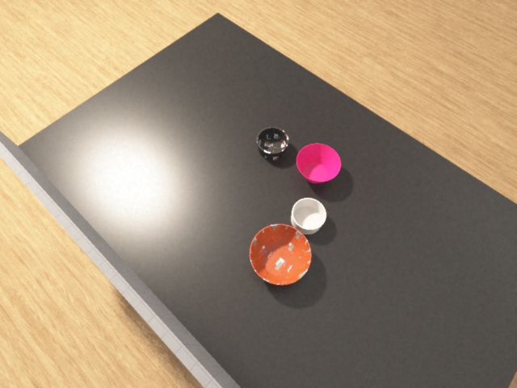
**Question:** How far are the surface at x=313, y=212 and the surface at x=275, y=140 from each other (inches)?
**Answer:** 10.3 in

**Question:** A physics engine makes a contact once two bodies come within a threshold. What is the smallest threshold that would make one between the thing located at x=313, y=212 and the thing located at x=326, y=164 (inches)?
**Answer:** 1.9 in

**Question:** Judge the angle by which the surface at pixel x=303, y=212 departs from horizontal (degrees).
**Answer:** 0°

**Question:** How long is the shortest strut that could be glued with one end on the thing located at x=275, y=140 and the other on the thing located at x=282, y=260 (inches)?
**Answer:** 8.7 in

